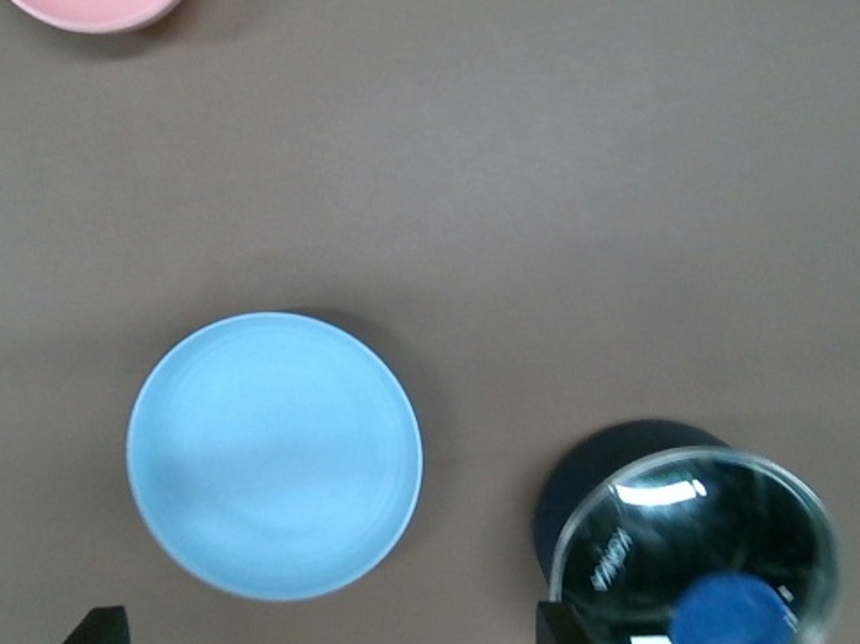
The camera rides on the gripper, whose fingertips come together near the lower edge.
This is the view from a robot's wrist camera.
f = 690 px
### How far must the jaws travel forward to reach the level of the blue plate seen at 275,455? (in m) Reply in plain English.
Only counting the approach direction, the blue plate seen at 275,455 is forward of the fingertip plane by 0.316 m.

### can u tell if the blue plate seen at 275,455 is left or right of gripper
Reply in plain English.
The side of the gripper that the blue plate seen at 275,455 is on is the left.

